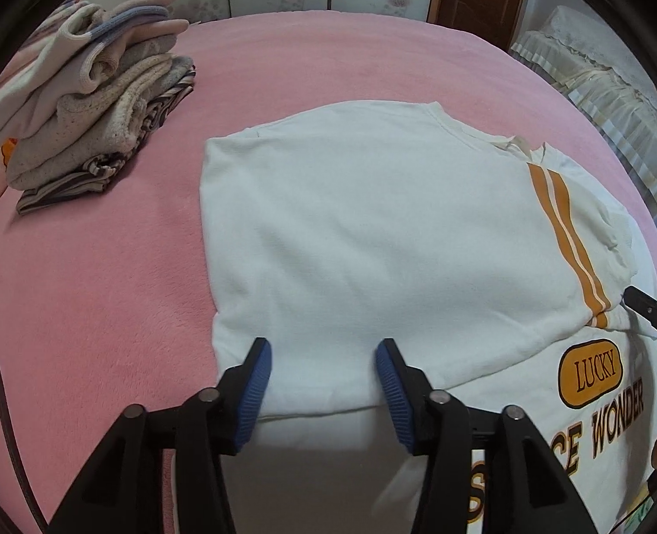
Q: Let me know the depth of point (232, 334).
A: 11.4 centimeters
Q: Work out how far point (262, 387) is from the camera's viewpoint.
A: 9.1 centimeters
Q: Which is farther away in this picture, point (215, 77) or point (229, 136)?
A: Point (215, 77)
Q: Distance between point (232, 334) and point (215, 77) please
A: 36.8 centimeters
